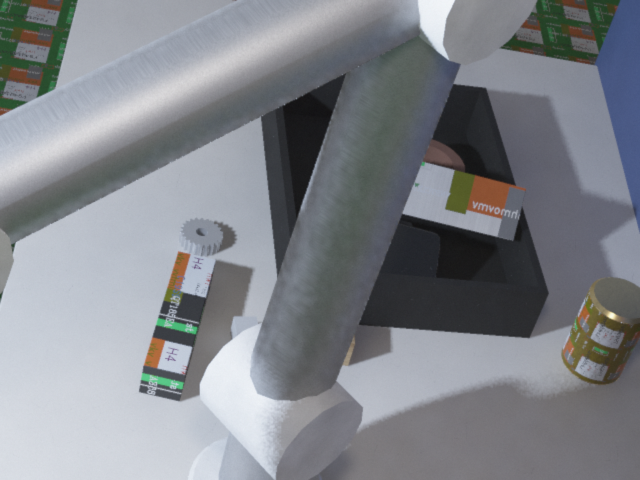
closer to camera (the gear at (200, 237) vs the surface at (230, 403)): the surface at (230, 403)
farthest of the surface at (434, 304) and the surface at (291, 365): the surface at (434, 304)
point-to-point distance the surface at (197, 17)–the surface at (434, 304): 0.65 metres
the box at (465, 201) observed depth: 1.64 metres
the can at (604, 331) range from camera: 1.56 metres
